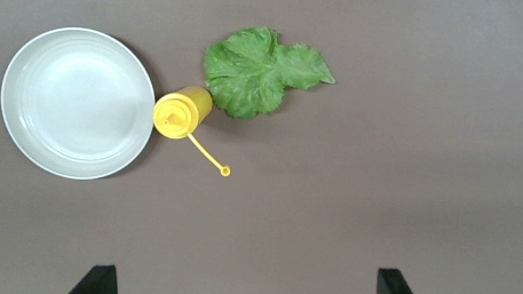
Width of the green lettuce leaf please. (Unit: cm)
14.1 centimeters
How far is the yellow squeeze bottle from me, looking through this camera, in cm?
44.9 centimeters
